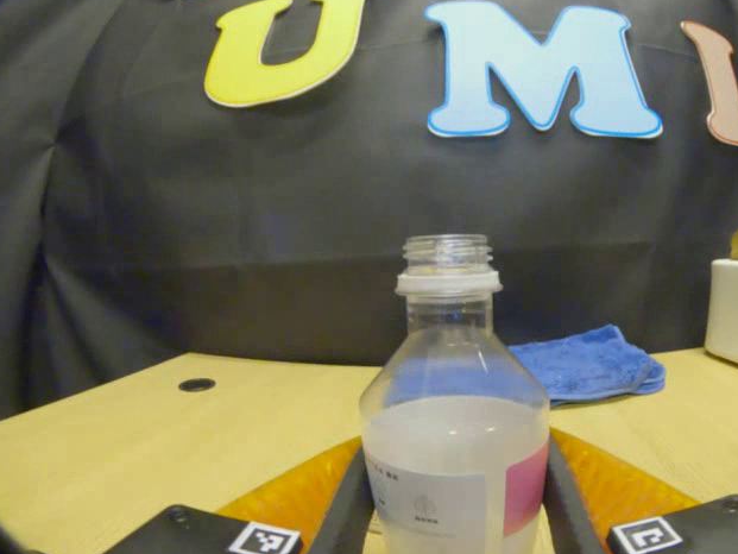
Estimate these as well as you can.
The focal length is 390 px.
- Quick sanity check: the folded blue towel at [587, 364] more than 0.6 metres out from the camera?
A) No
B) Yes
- A
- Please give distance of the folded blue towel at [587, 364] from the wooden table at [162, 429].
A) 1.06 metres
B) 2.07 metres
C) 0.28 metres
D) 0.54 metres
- D
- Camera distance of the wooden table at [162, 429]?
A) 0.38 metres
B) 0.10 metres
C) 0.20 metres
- A
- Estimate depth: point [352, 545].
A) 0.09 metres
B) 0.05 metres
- A
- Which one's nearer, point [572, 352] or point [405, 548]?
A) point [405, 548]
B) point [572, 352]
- A
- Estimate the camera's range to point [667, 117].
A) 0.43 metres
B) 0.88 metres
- A
